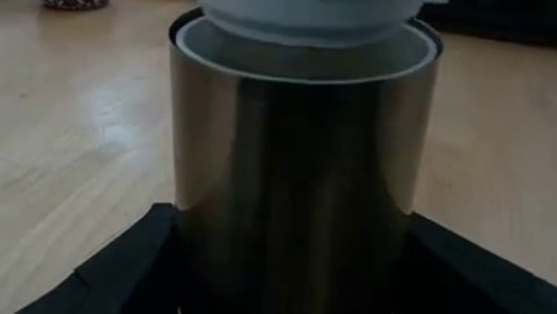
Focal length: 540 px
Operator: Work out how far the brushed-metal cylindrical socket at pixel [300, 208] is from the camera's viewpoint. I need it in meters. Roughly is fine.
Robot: approximately 0.08 m
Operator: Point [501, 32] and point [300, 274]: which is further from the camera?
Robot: point [501, 32]
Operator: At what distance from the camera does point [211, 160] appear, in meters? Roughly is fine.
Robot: approximately 0.08 m
